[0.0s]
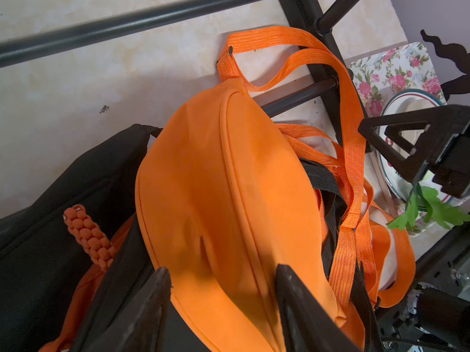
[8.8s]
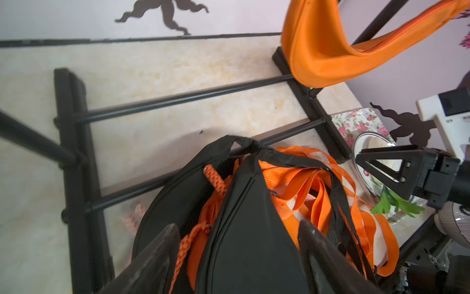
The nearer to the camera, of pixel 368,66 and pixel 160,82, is pixel 368,66.
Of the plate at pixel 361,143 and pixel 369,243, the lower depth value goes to pixel 369,243.
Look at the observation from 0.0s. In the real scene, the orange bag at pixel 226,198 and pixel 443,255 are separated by 493mm, point to point.
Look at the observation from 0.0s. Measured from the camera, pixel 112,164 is 153mm away.
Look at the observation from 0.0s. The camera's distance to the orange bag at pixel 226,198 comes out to 99mm.
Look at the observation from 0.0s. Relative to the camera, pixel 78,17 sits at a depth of 226mm.
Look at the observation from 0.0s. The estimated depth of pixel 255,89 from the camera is 290mm.
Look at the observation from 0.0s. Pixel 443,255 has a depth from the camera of 390mm.
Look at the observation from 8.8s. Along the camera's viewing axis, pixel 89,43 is 405mm out.
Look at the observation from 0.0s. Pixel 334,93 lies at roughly 324mm from the camera.
